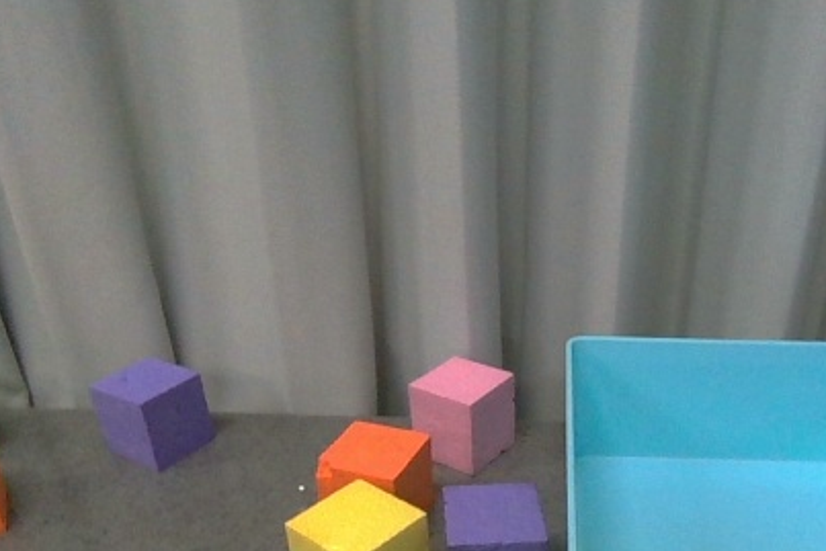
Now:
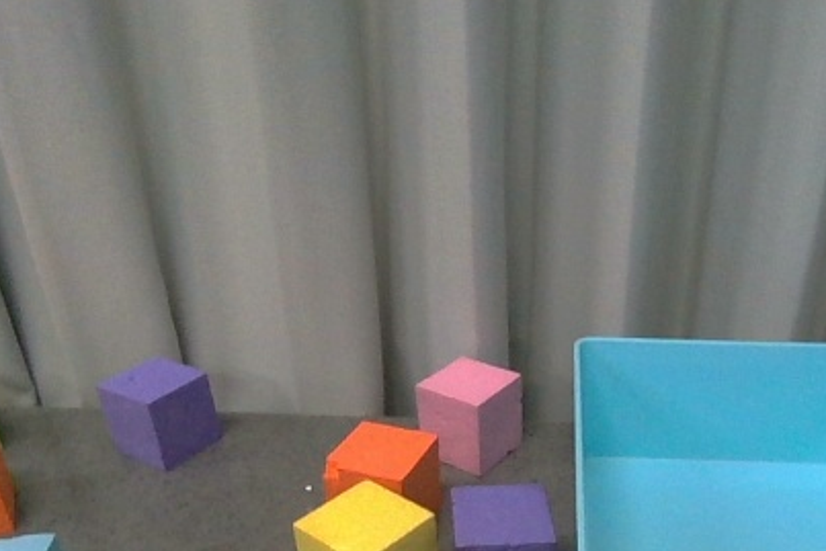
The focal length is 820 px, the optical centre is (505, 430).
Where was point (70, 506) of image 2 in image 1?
[62, 508]
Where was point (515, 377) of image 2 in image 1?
[508, 377]
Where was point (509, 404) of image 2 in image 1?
[501, 403]
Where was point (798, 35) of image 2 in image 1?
[788, 34]
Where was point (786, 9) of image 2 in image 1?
[776, 8]
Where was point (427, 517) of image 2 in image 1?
[419, 516]
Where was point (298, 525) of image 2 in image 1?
[290, 525]
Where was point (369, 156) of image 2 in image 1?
[361, 156]
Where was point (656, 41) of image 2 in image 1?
[647, 41]
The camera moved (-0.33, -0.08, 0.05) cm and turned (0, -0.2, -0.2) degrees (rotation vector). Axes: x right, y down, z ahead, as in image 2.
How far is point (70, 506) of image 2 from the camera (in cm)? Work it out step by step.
In image 1: (62, 508)
Lens distortion: small
Corrected for the turn = (62, 508) rotated by (0, 0.2, 0.2) degrees = (65, 506)
Disparity in x = 65 - 70 = -5 px, too small to triangulate
Depth ~ 59.5 cm
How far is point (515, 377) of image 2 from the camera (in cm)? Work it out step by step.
In image 1: (508, 377)
Lens distortion: small
Corrected for the turn = (508, 377) rotated by (0, 0.2, 0.2) degrees = (511, 377)
Disparity in x = 511 - 515 = -4 px, too small to triangulate
Depth ~ 64.1 cm
